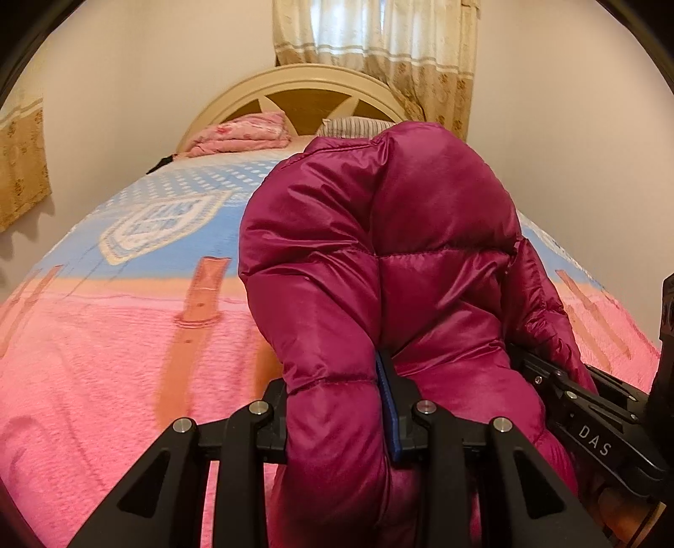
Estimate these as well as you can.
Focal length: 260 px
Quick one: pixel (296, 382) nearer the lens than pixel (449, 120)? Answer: yes
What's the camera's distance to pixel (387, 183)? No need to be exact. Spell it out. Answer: thirteen centimetres
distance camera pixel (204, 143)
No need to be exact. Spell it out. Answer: one hundred four centimetres
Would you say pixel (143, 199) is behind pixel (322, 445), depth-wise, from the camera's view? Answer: yes
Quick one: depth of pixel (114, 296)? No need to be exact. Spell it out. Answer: twenty-eight centimetres
